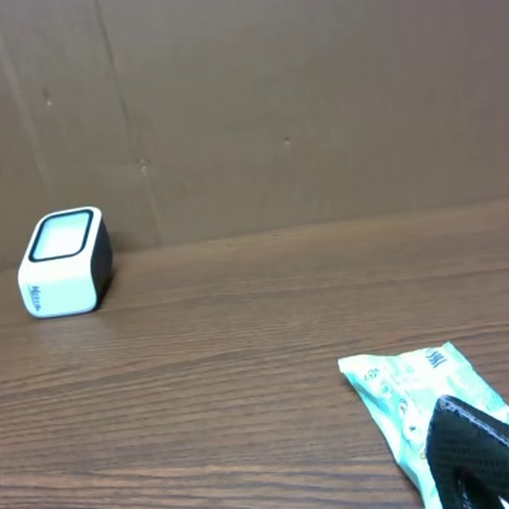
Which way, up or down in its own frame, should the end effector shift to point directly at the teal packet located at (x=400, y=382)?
Down
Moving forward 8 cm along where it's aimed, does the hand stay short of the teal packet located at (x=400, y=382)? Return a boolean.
True
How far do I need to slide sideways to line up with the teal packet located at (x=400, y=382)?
131 mm to the right
